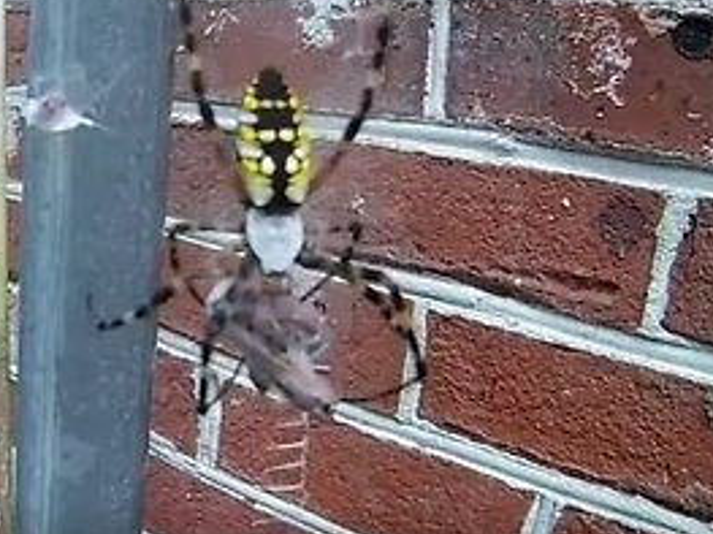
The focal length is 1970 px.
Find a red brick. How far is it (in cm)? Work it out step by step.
Position in the image: (451, 199)
Edges: (174, 166), (646, 258)
Size in the image = √((646 − 174)² + (258 − 166)²) = 481 px
Real size ≈ 19.0 cm
Distance from the camera = focal length × real size / size in the image = 1970 × 19.0 / 481 = 77.8 cm
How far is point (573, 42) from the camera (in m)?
0.754
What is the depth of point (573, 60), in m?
0.755
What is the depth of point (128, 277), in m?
0.652
